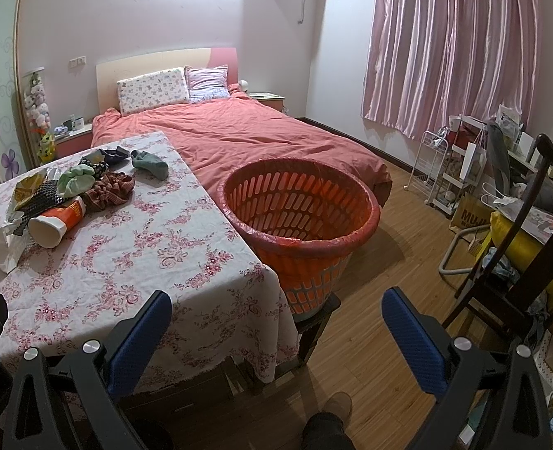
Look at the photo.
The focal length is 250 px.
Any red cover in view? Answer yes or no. yes
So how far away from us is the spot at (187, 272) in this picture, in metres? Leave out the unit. 0.25
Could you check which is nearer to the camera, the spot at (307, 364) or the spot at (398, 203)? spot at (307, 364)
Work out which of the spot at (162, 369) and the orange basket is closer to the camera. spot at (162, 369)
